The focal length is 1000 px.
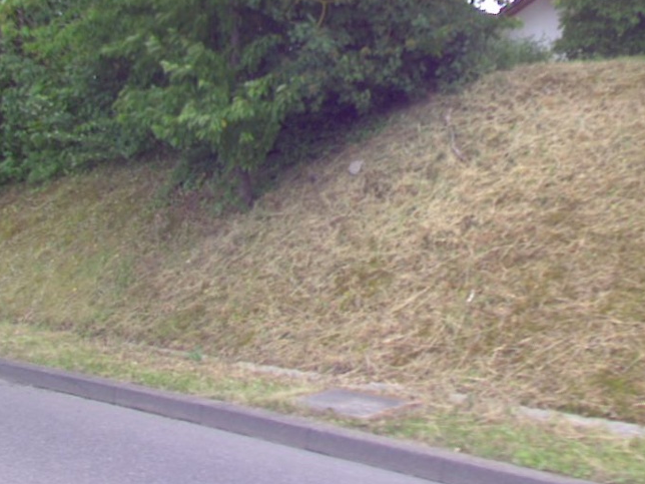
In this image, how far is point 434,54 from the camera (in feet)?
36.3

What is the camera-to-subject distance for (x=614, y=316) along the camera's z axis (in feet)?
23.2

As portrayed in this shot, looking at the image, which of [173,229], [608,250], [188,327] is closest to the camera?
[608,250]

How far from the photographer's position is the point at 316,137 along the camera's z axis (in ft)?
36.5

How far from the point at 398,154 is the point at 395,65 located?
3.05 feet

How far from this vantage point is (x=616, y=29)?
441 inches

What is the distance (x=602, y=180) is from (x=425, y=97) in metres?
2.79

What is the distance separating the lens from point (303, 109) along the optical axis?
1007 cm

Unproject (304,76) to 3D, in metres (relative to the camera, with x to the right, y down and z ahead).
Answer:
(-0.16, -1.57, 9.68)

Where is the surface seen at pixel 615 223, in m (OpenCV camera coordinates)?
(2.40, -0.14, 8.06)

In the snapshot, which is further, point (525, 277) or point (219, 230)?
point (219, 230)

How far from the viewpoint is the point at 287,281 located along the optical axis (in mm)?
9374

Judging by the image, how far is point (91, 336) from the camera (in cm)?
1004

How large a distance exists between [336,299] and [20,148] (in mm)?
7863

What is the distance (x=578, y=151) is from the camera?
913cm

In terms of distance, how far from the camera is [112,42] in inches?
451

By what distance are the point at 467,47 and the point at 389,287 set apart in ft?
11.7

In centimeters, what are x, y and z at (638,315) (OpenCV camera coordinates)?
(223, 50, 697)

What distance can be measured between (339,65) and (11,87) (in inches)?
252

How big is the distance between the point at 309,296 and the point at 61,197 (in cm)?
567

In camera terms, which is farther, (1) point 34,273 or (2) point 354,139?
(1) point 34,273

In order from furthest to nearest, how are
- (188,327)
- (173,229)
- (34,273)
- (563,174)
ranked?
(34,273), (173,229), (188,327), (563,174)

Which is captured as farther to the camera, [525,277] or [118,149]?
[118,149]
